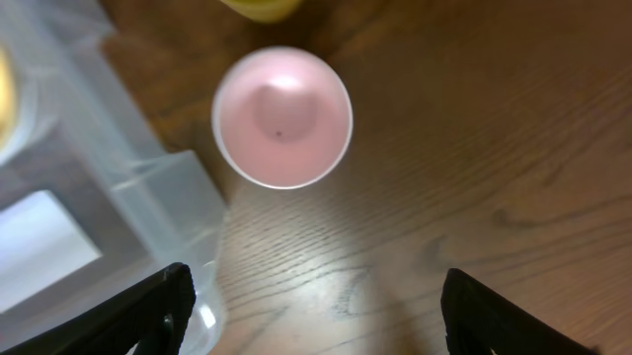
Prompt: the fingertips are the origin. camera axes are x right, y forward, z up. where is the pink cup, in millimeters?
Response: [-24, 159, 92]

